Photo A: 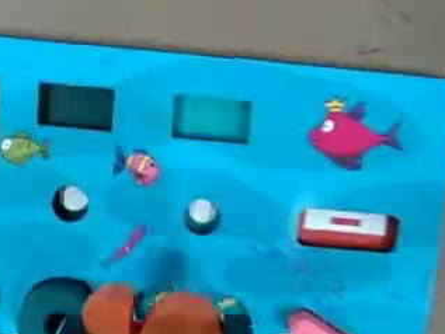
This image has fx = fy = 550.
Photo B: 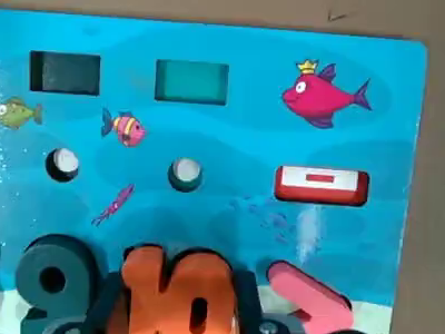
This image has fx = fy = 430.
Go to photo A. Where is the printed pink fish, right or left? Right.
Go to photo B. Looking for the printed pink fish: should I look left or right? Left.
